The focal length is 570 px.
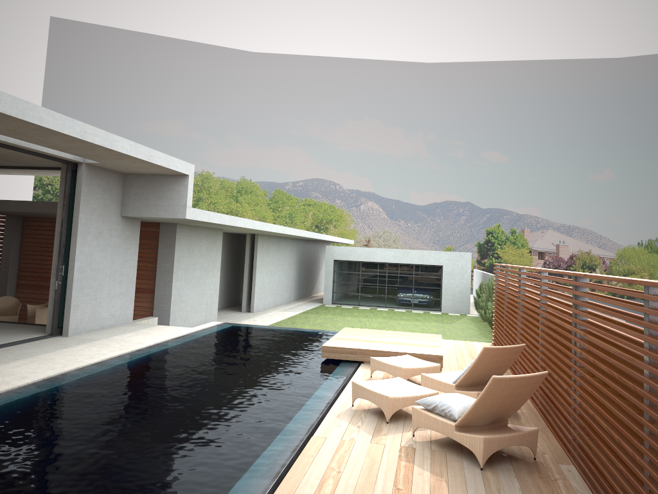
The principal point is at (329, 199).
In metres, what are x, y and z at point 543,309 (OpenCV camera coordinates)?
(2.71, 1.39, 7.15)

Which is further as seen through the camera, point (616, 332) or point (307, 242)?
point (307, 242)

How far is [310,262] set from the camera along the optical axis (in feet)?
101

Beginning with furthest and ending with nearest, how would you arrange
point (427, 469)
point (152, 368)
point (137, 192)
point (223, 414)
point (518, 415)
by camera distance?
1. point (137, 192)
2. point (152, 368)
3. point (518, 415)
4. point (223, 414)
5. point (427, 469)

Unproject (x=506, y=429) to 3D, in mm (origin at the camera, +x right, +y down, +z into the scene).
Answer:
(1680, 2173, 5369)

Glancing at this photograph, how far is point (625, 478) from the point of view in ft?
12.9

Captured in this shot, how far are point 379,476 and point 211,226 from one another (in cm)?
1222

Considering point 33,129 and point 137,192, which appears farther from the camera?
point 137,192

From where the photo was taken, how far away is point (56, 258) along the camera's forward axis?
10738 mm

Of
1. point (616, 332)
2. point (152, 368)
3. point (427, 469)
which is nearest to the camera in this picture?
point (616, 332)

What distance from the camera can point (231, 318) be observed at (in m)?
19.5

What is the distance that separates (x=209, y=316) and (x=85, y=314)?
20.9 ft

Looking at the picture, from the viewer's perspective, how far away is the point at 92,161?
10804mm

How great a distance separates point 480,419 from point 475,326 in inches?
647

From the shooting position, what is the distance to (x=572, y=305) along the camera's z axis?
18.9ft

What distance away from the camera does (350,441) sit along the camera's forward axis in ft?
18.0

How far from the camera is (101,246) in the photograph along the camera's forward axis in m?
11.5

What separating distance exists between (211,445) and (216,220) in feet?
28.3

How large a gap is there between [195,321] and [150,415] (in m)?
10.4

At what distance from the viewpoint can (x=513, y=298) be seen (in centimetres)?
940

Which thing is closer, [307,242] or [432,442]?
[432,442]

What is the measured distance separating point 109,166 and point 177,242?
13.1 ft

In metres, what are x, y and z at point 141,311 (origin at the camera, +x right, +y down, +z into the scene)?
(-4.98, 2.97, 15.03)
